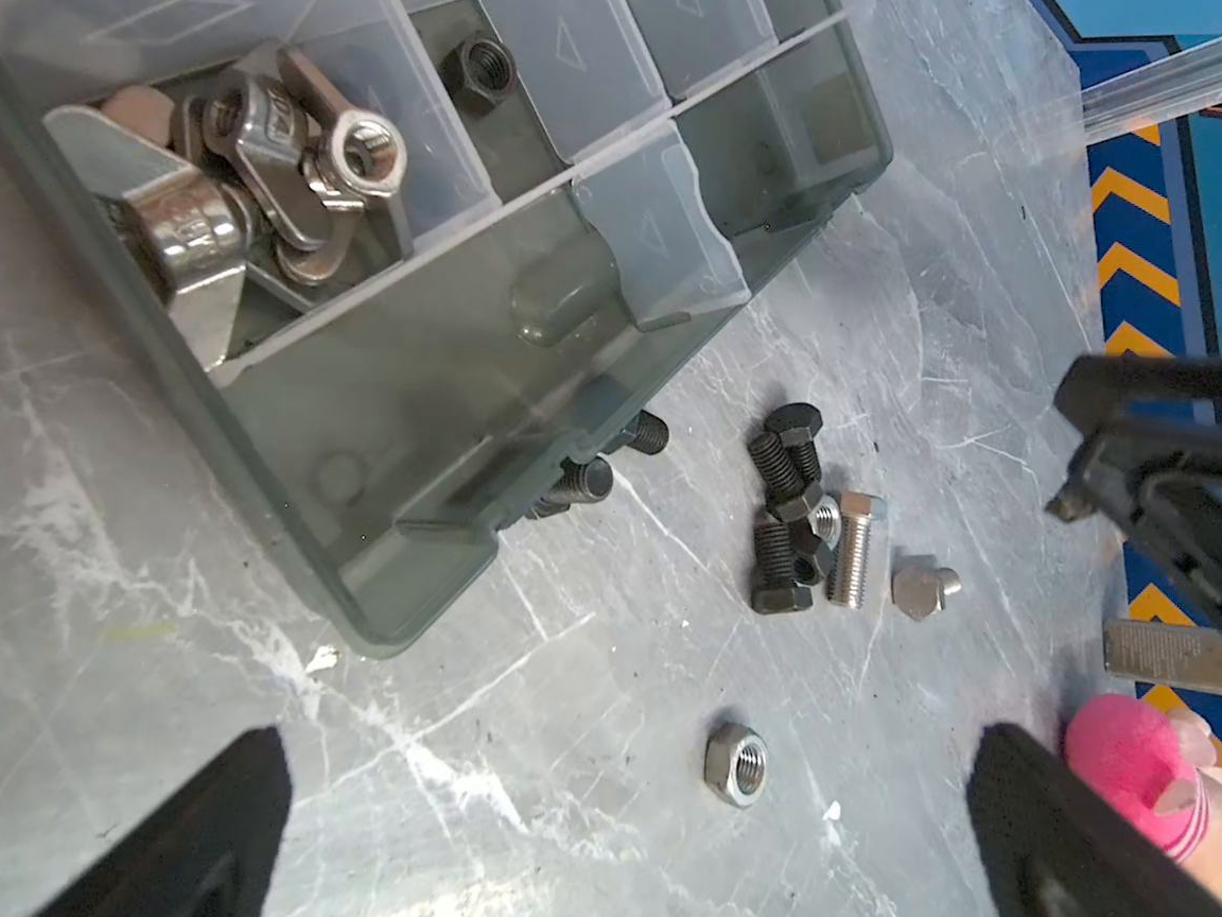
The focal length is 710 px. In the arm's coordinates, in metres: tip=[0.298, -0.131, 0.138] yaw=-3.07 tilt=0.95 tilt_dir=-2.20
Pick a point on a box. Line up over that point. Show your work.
Box: pixel (300, 418)
Going straight down, the gripper lands at: (300, 649)
Offset right in the image ≈ -0.006 m
Offset up in the image ≈ 0.056 m
Image right, in the arm's axes = (cos(yaw), sin(yaw)) = (cos(-3.07), sin(-3.07)) = (-0.997, -0.072)
Image up, in the arm's axes = (-sin(yaw), cos(yaw)) = (0.072, -0.997)
Move = offset right × image right + offset up × image up = -0.006 × (-0.997, -0.072) + 0.056 × (0.072, -0.997) = (0.010, -0.055) m
Goal = tip + move = (0.298, -0.131) + (0.010, -0.055) = (0.308, -0.186) m
Length of the move = √(0.010² + (-0.055)²) = 0.056 m
Lined up to begin with (within 0.02 m)? 0.056 ≥ 0.02, so no
